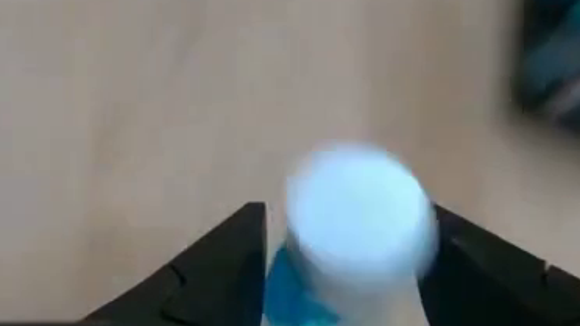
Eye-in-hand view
depth order the spot at (206,262) vs the spot at (242,201) - farther - the spot at (242,201)
camera depth of the spot at (16,86) - 15.7cm
sensor-to-spot at (39,50) distance - 16.2cm
true distance the spot at (226,24) to the spot at (39,50) - 6.3cm
lens-to-spot at (178,236) distance - 15.7cm
